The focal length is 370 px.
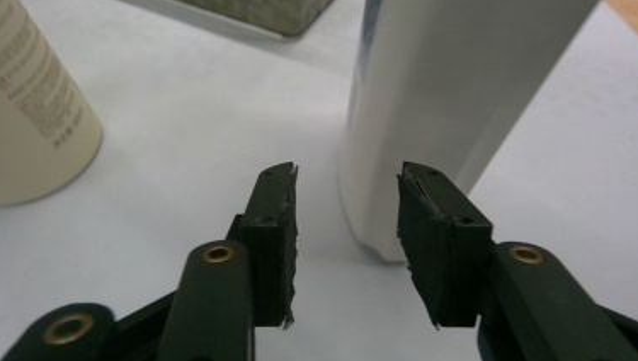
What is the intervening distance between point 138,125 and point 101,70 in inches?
2.55

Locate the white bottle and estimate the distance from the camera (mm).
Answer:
(465, 77), 100 mm

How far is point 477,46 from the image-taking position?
0.301 feet

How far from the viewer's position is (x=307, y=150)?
0.22 m

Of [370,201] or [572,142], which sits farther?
[572,142]

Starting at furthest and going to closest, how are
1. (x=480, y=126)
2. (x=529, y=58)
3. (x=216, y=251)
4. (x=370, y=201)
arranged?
(x=370, y=201) → (x=480, y=126) → (x=529, y=58) → (x=216, y=251)

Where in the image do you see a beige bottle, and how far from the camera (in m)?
[14,103], 0.159 m

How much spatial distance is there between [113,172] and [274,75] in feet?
0.40

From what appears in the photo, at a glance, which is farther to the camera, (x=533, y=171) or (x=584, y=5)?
(x=533, y=171)

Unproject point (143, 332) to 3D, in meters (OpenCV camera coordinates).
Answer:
(-0.029, 0.026, 0.062)

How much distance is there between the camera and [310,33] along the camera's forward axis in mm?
283

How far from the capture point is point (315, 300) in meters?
0.17

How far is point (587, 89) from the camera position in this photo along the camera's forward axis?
25.8 cm

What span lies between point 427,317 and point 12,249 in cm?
20.6

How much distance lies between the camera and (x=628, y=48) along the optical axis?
284mm

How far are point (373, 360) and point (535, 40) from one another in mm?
136

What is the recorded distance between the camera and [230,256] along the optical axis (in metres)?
0.07

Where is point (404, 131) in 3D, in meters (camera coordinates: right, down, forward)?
(0.028, -0.016, 0.123)

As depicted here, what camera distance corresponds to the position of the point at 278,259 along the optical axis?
2.92 inches
